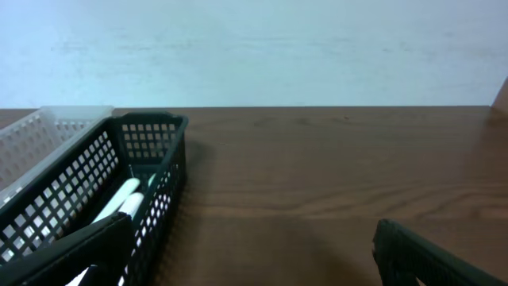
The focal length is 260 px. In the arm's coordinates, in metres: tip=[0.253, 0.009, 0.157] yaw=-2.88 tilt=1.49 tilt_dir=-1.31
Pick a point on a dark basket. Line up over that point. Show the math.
Dark basket: pixel (132, 146)
Where the gripper would land: below the picture
Gap right in the picture ≈ -0.193 m
Gap up in the picture ≈ 0.277 m
Picture right, in the arm's axes = (cos(yaw), sin(yaw)) = (cos(-2.88), sin(-2.88)) = (-0.966, -0.259)
Picture up, in the arm's axes = (-sin(yaw), cos(yaw)) = (0.259, -0.966)
Move = gap right × picture right + gap up × picture up = -0.193 × (-0.966, -0.259) + 0.277 × (0.259, -0.966) = (0.258, -0.218) m
Goal = tip + move = (0.253, 0.009) + (0.258, -0.218) = (0.511, -0.209) m
Distance to move = √(0.258² + (-0.218)²) = 0.338 m
Lined up before the move (within 0.02 m)? 0.338 ≥ 0.02, so no
